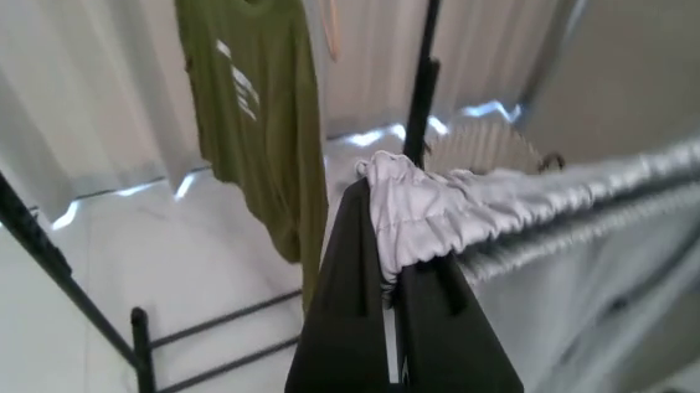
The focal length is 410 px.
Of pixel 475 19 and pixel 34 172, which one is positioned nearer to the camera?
pixel 34 172

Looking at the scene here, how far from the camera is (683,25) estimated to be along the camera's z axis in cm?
120.0

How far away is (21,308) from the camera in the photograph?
1151mm

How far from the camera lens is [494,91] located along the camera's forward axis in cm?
199.3

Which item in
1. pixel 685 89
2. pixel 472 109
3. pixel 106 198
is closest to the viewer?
pixel 685 89

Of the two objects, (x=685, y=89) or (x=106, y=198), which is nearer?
(x=685, y=89)

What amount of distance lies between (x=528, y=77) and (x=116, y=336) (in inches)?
77.17

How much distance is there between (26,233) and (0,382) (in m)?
0.685

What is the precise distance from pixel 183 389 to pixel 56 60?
0.975m

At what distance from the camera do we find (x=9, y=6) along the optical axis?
997 mm

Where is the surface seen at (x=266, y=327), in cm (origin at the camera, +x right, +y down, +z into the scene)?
(-24.2, 38.0, 115.4)

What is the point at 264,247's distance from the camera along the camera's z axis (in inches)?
53.36

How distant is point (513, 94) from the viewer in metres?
2.015

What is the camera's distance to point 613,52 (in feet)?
4.554

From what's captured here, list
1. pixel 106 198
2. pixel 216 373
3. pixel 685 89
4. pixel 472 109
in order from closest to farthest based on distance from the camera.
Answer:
pixel 216 373
pixel 685 89
pixel 106 198
pixel 472 109

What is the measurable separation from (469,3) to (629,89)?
25.17 inches

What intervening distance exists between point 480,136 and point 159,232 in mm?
1095

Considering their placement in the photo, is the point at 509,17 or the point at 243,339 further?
the point at 509,17

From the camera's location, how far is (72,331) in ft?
3.638

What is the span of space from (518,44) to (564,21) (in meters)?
0.192

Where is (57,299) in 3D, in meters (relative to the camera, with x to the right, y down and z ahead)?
(-0.875, 0.309, 1.177)

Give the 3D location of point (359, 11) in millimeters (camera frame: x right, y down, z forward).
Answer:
(32, -643, 1406)

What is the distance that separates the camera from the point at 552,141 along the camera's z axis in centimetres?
166.6
